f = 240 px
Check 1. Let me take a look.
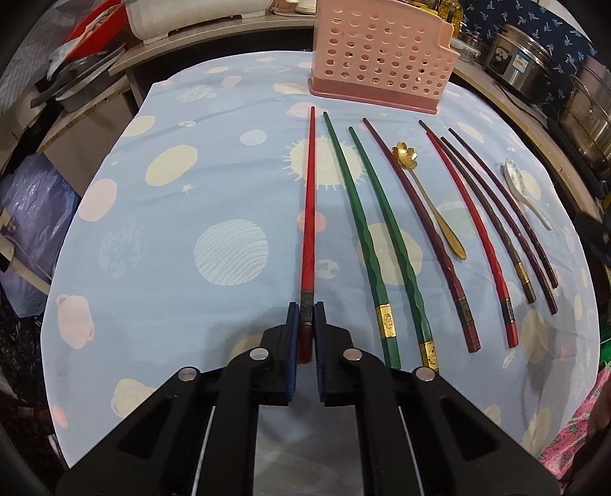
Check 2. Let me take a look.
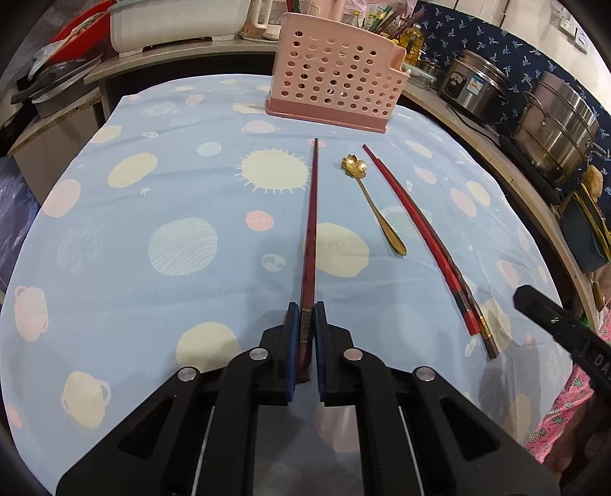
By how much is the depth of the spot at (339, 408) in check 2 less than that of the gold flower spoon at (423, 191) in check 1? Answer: 0.077 metres
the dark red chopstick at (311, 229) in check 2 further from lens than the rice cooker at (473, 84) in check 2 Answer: no
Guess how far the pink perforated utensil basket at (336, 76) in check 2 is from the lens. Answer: 0.236 metres
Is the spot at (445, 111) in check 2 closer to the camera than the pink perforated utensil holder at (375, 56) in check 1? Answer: no
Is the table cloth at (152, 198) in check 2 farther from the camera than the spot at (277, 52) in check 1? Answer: no
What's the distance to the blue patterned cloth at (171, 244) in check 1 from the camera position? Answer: 0.141 metres
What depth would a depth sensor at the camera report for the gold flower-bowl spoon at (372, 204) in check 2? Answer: 0.201 metres
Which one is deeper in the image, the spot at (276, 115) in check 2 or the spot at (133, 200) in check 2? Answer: the spot at (276, 115) in check 2
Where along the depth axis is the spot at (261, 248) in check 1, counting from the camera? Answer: 0.144 metres
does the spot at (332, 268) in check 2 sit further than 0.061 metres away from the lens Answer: yes
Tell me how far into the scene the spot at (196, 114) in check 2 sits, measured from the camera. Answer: 0.240 metres
